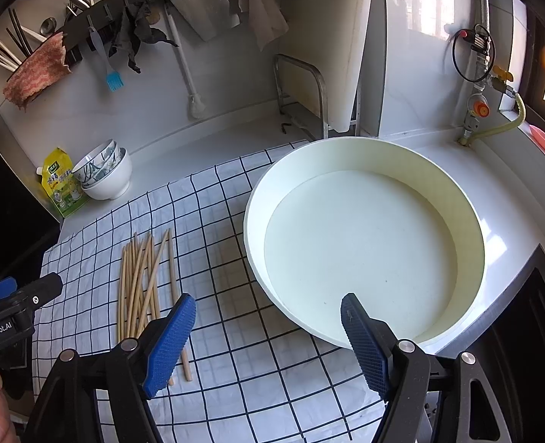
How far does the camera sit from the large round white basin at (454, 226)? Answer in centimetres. 25.2 cm
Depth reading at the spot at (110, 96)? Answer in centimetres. 37.2 cm
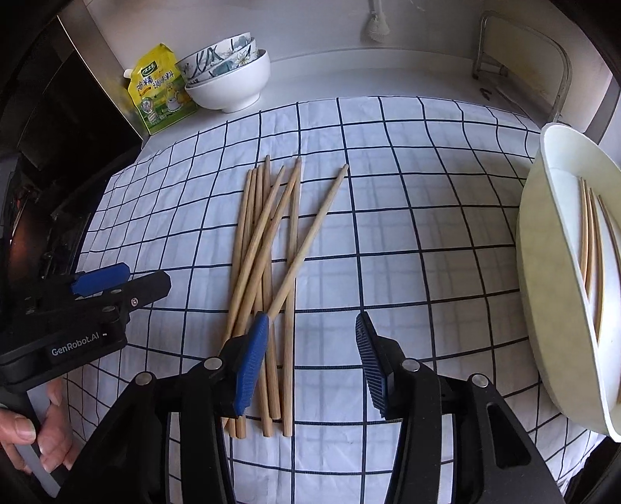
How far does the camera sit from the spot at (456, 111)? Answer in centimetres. 18.7 cm
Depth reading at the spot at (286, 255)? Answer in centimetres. 18.0 cm
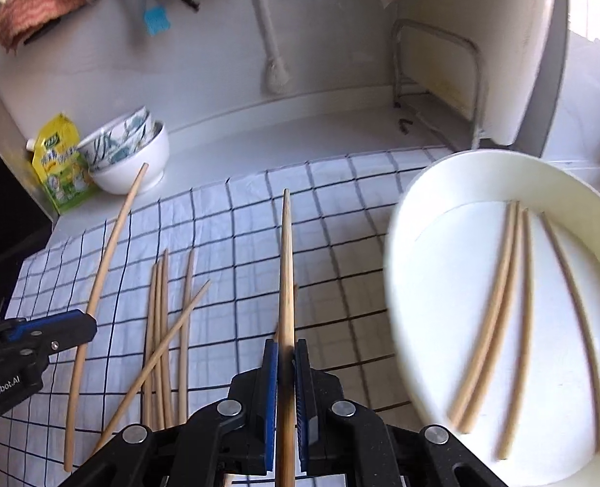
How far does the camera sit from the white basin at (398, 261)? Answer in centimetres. 16.9 cm
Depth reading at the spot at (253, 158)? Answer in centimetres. 41.4 cm
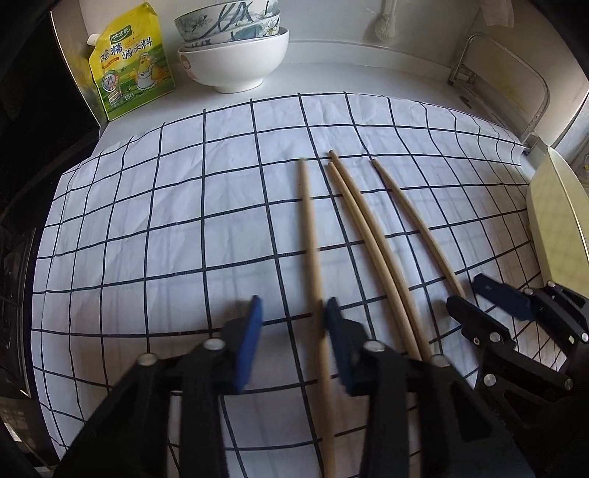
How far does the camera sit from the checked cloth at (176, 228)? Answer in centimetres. 14.6 cm
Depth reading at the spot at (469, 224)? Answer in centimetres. 15.4 cm
